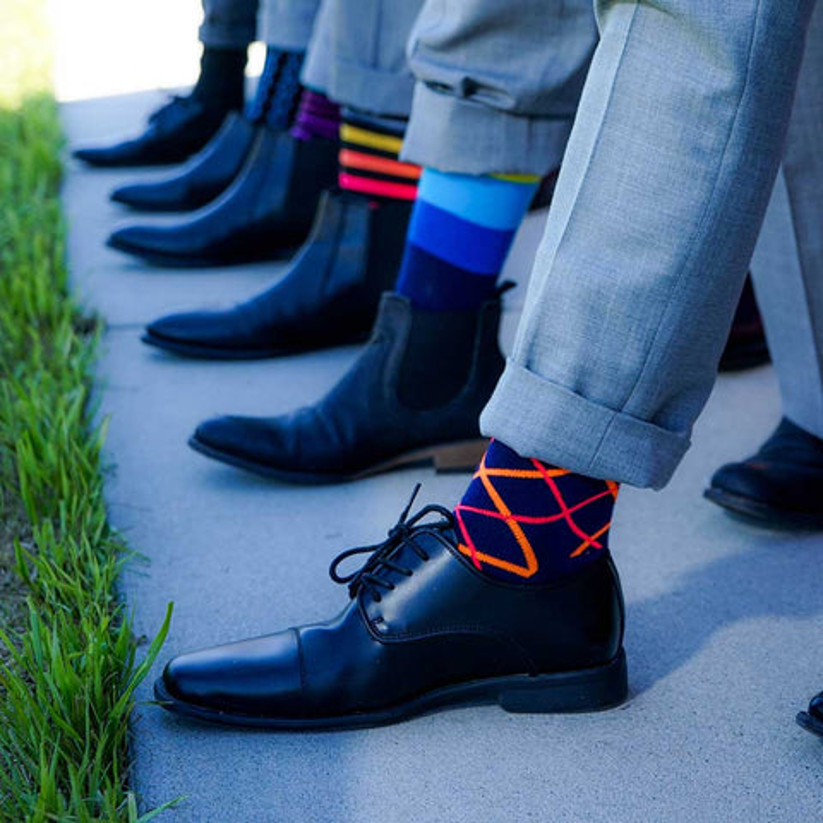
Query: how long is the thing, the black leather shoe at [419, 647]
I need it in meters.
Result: 0.31
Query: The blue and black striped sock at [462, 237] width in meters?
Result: 0.09
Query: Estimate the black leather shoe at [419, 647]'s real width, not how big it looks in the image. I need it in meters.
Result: 0.13
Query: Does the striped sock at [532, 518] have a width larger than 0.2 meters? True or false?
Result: false
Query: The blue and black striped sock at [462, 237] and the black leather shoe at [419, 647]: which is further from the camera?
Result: blue and black striped sock
